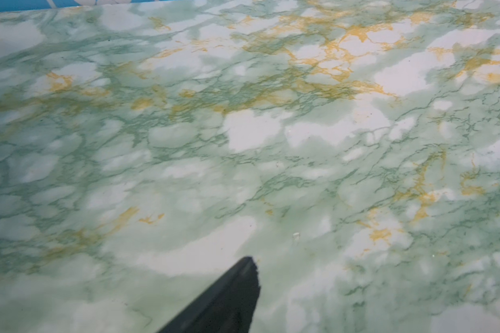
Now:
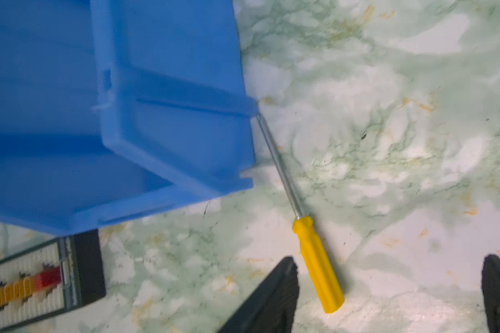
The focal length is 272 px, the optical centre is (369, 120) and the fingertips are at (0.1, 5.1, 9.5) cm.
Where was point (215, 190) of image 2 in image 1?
out of view
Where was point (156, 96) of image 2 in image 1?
out of view
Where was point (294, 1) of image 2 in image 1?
[18, 201]
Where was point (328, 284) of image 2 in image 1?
out of view
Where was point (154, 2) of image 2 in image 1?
out of view
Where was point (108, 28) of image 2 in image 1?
out of view
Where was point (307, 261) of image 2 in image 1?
out of view
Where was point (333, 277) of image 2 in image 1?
out of view
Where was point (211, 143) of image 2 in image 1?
out of view
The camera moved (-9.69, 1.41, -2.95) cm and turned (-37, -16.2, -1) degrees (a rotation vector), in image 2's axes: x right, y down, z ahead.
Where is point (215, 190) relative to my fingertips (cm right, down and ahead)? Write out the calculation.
Same point in image 1: out of view, so can't triangulate
Estimated depth ≈ 18.7 cm
Right of the camera ≈ -10.7 cm
Down from the camera ≈ 4.5 cm
From the fingertips = (right, down, depth) − fingertips = (-10.7, 4.5, 18.7) − (0.1, 5.1, 9.5) = (-10.8, -0.6, 9.2) cm
Between the fingers? no
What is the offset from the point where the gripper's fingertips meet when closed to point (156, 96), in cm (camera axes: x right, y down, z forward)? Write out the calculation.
Same point in image 1: out of view, so can't triangulate
Estimated depth ≈ 15.9 cm
Right of the camera ≈ -12.6 cm
Down from the camera ≈ -1.3 cm
From the fingertips = (right, down, depth) − fingertips = (-12.6, -1.3, 15.9) − (0.1, 5.1, 9.5) = (-12.7, -6.4, 6.4) cm
Between the fingers? no
